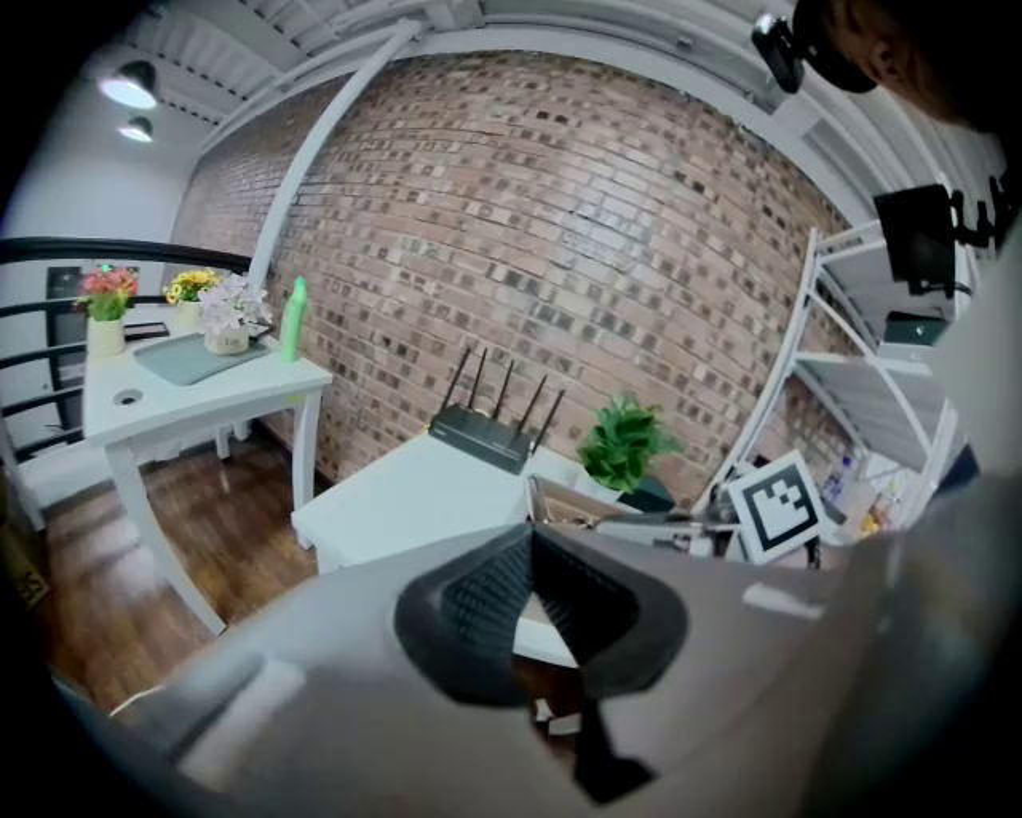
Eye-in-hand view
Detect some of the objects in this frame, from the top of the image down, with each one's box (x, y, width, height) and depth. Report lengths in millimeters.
1. green potted plant: [575, 396, 107, 106], 446 mm
2. white flower pot: [573, 470, 50, 33], 490 mm

